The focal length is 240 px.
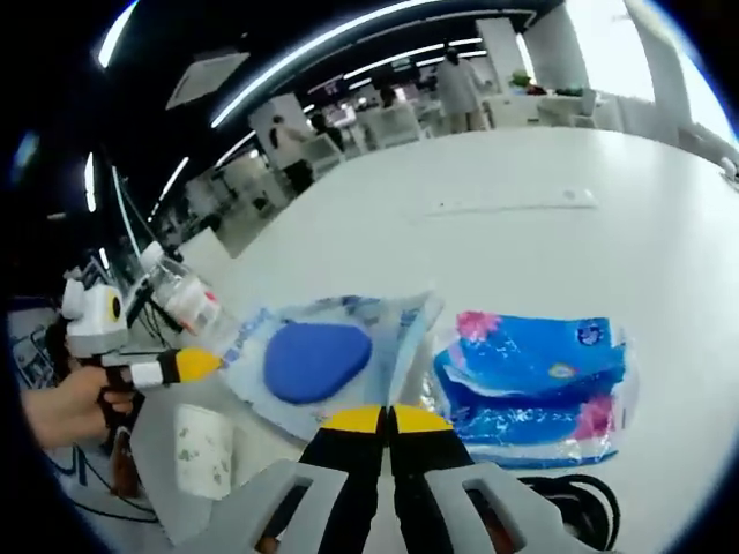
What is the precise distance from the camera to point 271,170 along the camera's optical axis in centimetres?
324.9

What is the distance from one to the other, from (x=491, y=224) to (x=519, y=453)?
0.250 metres

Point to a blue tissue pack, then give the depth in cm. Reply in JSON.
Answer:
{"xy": [534, 387], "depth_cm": 11.4}

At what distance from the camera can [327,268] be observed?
0.333 meters

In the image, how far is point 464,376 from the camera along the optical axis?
5.16 inches

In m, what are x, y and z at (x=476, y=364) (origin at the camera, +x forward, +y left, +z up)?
(0.137, -0.058, -0.047)

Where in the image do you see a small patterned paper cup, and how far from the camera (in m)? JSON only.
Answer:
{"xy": [204, 448], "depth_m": 0.124}

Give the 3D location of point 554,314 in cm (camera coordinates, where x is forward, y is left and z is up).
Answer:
(16.0, -14.0, -2.2)

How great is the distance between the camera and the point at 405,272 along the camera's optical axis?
26.4 centimetres

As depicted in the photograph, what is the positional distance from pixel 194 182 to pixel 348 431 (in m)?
5.787

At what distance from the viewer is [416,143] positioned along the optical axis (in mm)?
754

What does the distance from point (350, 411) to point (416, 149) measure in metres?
0.780

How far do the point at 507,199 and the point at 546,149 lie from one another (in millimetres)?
295

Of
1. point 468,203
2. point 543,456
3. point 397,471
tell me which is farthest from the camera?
point 468,203

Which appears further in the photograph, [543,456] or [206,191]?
[206,191]

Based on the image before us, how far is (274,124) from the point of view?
2300mm

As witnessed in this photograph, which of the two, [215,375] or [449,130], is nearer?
[215,375]

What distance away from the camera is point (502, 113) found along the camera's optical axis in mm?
1995

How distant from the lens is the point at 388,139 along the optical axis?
2.127 meters
